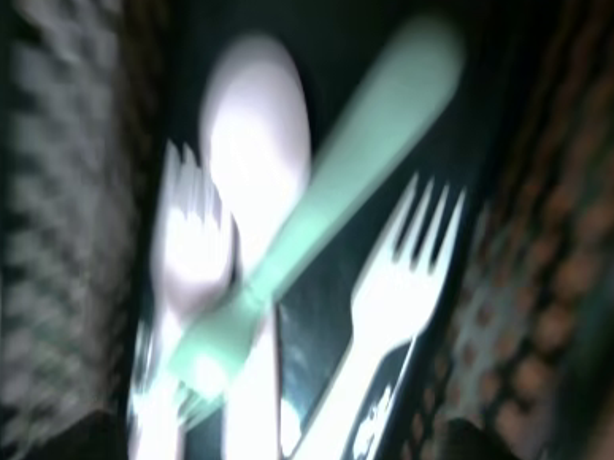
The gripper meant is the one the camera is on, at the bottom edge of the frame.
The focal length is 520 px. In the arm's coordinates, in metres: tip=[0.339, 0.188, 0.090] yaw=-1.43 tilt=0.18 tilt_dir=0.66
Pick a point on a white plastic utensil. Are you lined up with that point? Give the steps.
White plastic utensil: at (256, 130)
Spot straight below the gripper: (302, 293)
Offset right in the picture ~ -0.016 m
Offset up in the picture ~ 0.057 m
Picture right, in the arm's axes = (cos(yaw), sin(yaw)) = (cos(-1.43), sin(-1.43)) = (0.140, -0.990)
Picture up, in the arm's axes = (-sin(yaw), cos(yaw)) = (0.990, 0.140)
Move = offset right * picture right + offset up * picture up = -0.016 * (0.140, -0.990) + 0.057 * (0.990, 0.140) = (0.054, 0.024) m
Goal = tip + move = (0.339, 0.188) + (0.054, 0.024) = (0.393, 0.212) m
Length of the move = sqrt(0.054**2 + 0.024**2) = 0.059 m
Lined up (within 0.02 m)? 0.059 >= 0.02, so no
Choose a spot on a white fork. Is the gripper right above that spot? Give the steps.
White fork: at (400, 283)
Spot straight below the gripper: (302, 293)
Offset right in the picture ~ 0.034 m
Offset up in the picture ~ 0.005 m
Picture right, in the arm's axes = (cos(yaw), sin(yaw)) = (cos(-1.43), sin(-1.43)) = (0.140, -0.990)
Picture up, in the arm's axes = (-sin(yaw), cos(yaw)) = (0.990, 0.140)
Move = offset right * picture right + offset up * picture up = 0.034 * (0.140, -0.990) + 0.005 * (0.990, 0.140) = (0.010, -0.033) m
Goal = tip + move = (0.339, 0.188) + (0.010, -0.033) = (0.349, 0.155) m
Length of the move = sqrt(0.010**2 + (-0.033)**2) = 0.034 m
Lined up (within 0.02 m)? 0.034 >= 0.02, so no
